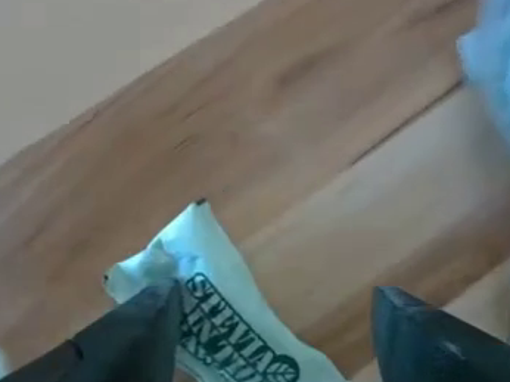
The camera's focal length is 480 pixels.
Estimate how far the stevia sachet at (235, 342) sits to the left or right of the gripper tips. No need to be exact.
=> 0.01 metres to the left
